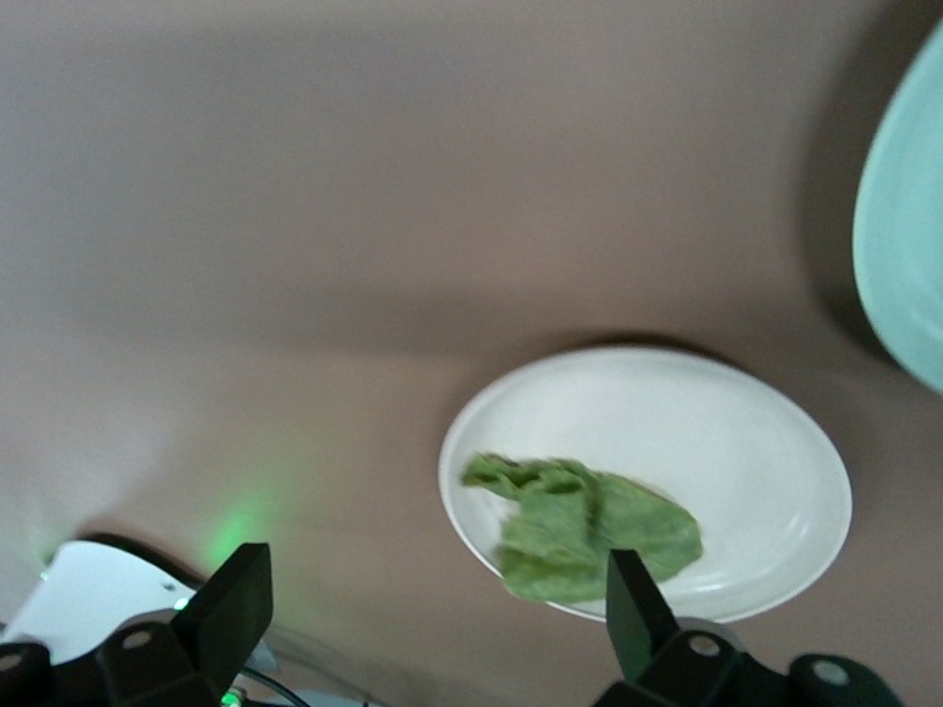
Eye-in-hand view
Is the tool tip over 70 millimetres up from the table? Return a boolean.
True.
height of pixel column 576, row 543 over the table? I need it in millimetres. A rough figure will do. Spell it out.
Twenty-five millimetres.
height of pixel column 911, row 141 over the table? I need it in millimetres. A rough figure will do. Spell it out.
Twenty-one millimetres.
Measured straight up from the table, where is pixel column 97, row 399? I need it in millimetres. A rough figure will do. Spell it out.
Zero millimetres.
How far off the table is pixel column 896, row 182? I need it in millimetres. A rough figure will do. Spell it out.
Twenty-one millimetres.
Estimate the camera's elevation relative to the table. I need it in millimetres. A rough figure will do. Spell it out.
Two hundred twenty-four millimetres.
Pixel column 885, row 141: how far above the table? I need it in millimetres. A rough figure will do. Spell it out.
Twenty-seven millimetres.
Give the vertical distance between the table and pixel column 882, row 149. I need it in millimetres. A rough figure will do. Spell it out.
Twenty-eight millimetres.
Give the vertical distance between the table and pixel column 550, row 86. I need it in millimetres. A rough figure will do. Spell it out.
Zero millimetres.
